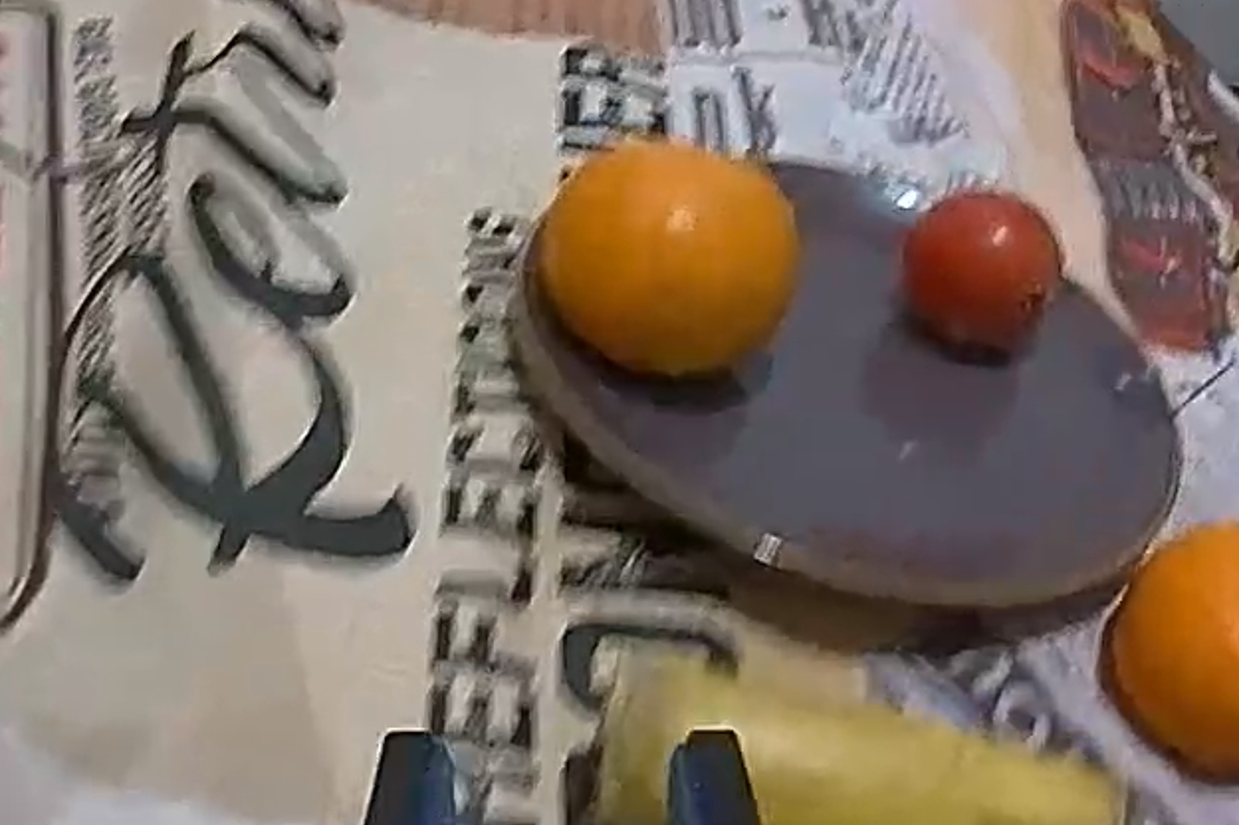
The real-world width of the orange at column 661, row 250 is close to 6.7 centimetres.
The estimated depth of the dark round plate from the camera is 31.6 centimetres.
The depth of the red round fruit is 33.7 centimetres.
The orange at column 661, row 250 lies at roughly 29.5 centimetres from the camera.
